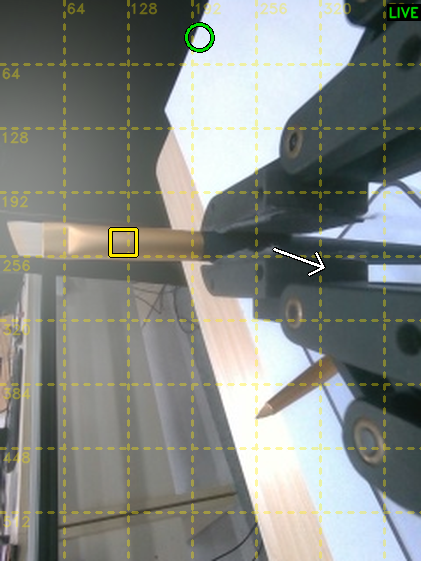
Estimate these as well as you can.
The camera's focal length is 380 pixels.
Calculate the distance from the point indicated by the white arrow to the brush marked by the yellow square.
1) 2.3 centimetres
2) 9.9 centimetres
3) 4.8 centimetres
3
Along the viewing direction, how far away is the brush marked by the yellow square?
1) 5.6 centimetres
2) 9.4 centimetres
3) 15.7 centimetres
2
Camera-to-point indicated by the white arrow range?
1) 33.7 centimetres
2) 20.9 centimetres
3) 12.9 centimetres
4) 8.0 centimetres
4
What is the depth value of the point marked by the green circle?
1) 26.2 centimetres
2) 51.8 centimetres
2
